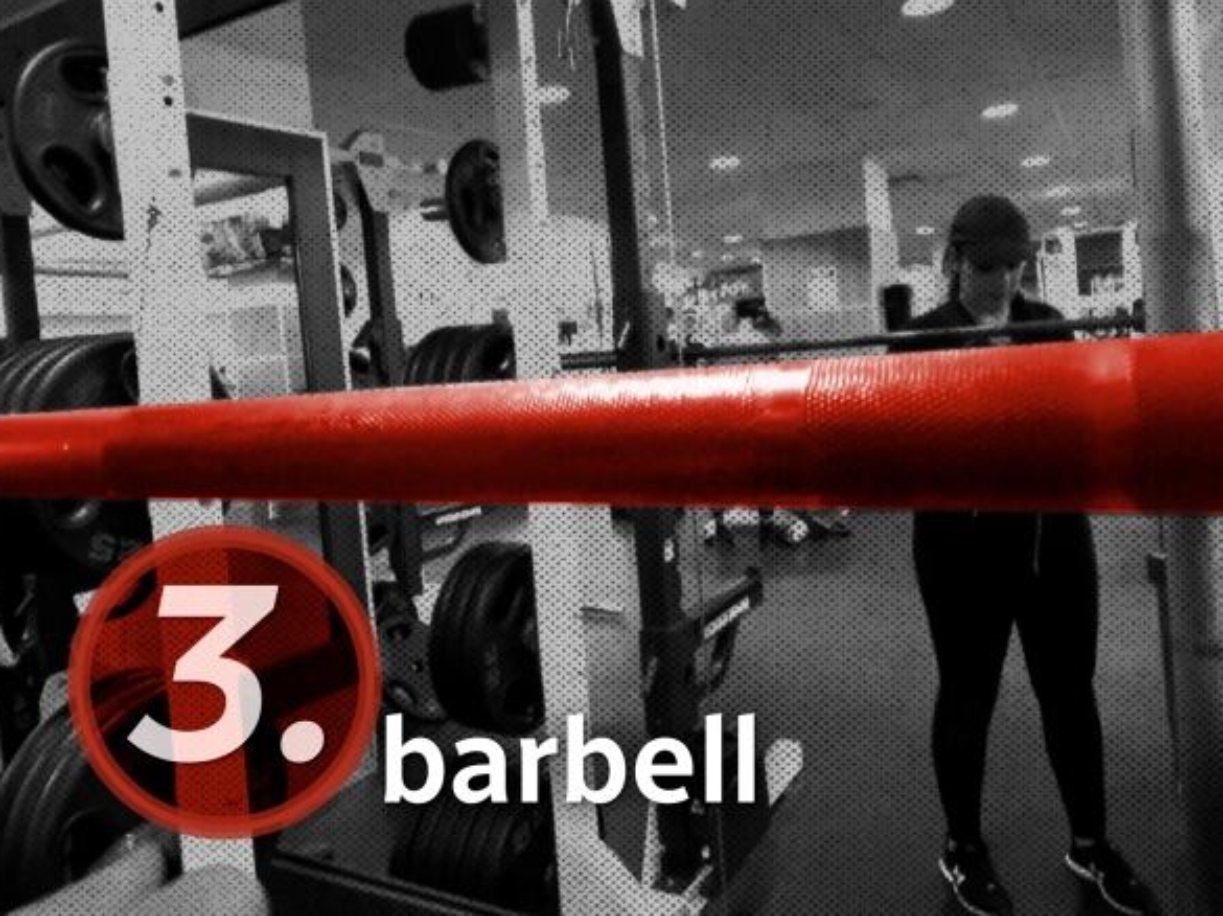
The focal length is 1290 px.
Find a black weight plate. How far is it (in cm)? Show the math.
Pixel: (86, 519)
Edge pixels: (84, 341), (90, 586)
Size in the image = sqrt((90 - 84)**2 + (586 - 341)**2) = 245 px
Real size ~ 47.7 cm
Distance from the camera = focal length * real size / size in the image = 1290 * 47.7 / 245 = 251.2 cm
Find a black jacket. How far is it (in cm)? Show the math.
Pixel: (989, 528)
Edge pixels: (958, 302), (1012, 574)
Size in the image = sqrt((1012 - 958)**2 + (574 - 302)**2) = 277 px
Real size ~ 60.1 cm
Distance from the camera = focal length * real size / size in the image = 1290 * 60.1 / 277 = 279.9 cm
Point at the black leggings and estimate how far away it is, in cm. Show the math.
Pixel: (977, 645)
Edge pixels: (998, 515), (1073, 833)
Size in the image = sqrt((1073 - 998)**2 + (833 - 515)**2) = 327 px
Real size ~ 72.6 cm
Distance from the camera = focal length * real size / size in the image = 1290 * 72.6 / 327 = 286.4 cm
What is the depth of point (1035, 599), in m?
2.837
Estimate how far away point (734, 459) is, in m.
1.128
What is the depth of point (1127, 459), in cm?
102.9
